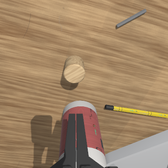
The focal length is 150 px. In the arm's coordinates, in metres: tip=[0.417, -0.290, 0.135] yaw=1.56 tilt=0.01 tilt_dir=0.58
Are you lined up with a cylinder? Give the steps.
Cylinder: at (74, 69)
Going straight down, the gripper lands at: (75, 77)
Error right in the image ≈ -0.001 m
Error up in the image ≈ 0.012 m
Image right, in the arm's axes = (cos(yaw), sin(yaw)) = (cos(1.56), sin(1.56)) = (0.011, 1.000)
Image up, in the arm's axes = (-sin(yaw), cos(yaw)) = (-1.000, 0.011)
Move = error right × image right + error up × image up = -0.001 × (0.011, 1.000) + 0.012 × (-1.000, 0.011) = (-0.012, -0.001) m
New position = tip + move = (0.417, -0.290) + (-0.012, -0.001) = (0.405, -0.291) m
Length of the move = √((-0.012)² + (-0.001)²) = 0.012 m
Lined up (within 0.02 m)? 0.012 < 0.02, so yes
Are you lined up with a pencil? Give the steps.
Pencil: at (139, 111)
Going straight down, the gripper lands at: (75, 77)
Error right in the image ≈ 0.114 m
Error up in the image ≈ -0.085 m
Image right, in the arm's axes = (cos(yaw), sin(yaw)) = (cos(1.56), sin(1.56)) = (0.011, 1.000)
Image up, in the arm's axes = (-sin(yaw), cos(yaw)) = (-1.000, 0.011)
Move = error right × image right + error up × image up = 0.114 × (0.011, 1.000) + (-0.085) × (-1.000, 0.011) = (0.086, 0.113) m
New position = tip + move = (0.417, -0.290) + (0.086, 0.113) = (0.503, -0.177) m
Length of the move = √(0.086² + 0.113²) = 0.142 m
Lined up (within 0.02 m)? 0.142 ≥ 0.02, so no
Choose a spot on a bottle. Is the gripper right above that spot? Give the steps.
Bottle: at (89, 129)
Going straight down, the gripper lands at: (75, 77)
Error right in the image ≈ 0.020 m
Error up in the image ≈ -0.066 m
Image right, in the arm's axes = (cos(yaw), sin(yaw)) = (cos(1.56), sin(1.56)) = (0.011, 1.000)
Image up, in the arm's axes = (-sin(yaw), cos(yaw)) = (-1.000, 0.011)
Move = error right × image right + error up × image up = 0.020 × (0.011, 1.000) + (-0.066) × (-1.000, 0.011) = (0.066, 0.019) m
New position = tip + move = (0.417, -0.290) + (0.066, 0.019) = (0.483, -0.271) m
Length of the move = √(0.066² + 0.019²) = 0.069 m
Lined up (within 0.02 m)? 0.069 ≥ 0.02, so no
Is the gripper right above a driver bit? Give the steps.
Driver bit: at (131, 18)
Going straight down, the gripper lands at: (75, 77)
Error right in the image ≈ 0.070 m
Error up in the image ≈ 0.068 m
Image right, in the arm's axes = (cos(yaw), sin(yaw)) = (cos(1.56), sin(1.56)) = (0.011, 1.000)
Image up, in the arm's axes = (-sin(yaw), cos(yaw)) = (-1.000, 0.011)
Move = error right × image right + error up × image up = 0.070 × (0.011, 1.000) + 0.068 × (-1.000, 0.011) = (-0.067, 0.071) m
New position = tip + move = (0.417, -0.290) + (-0.067, 0.071) = (0.350, -0.219) m
Length of the move = √((-0.067)² + 0.071²) = 0.098 m
Lined up (within 0.02 m)? 0.098 ≥ 0.02, so no
